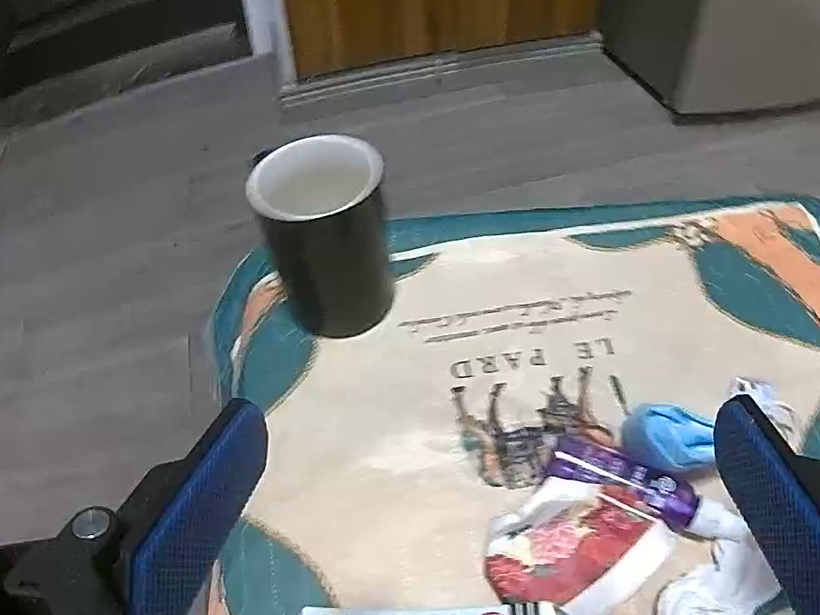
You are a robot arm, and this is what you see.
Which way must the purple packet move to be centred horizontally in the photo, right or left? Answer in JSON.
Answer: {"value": "left"}
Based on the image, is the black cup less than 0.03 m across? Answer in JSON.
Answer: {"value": false}
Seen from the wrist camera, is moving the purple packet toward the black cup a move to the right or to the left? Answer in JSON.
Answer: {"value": "left"}
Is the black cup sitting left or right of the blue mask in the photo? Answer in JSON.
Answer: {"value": "left"}
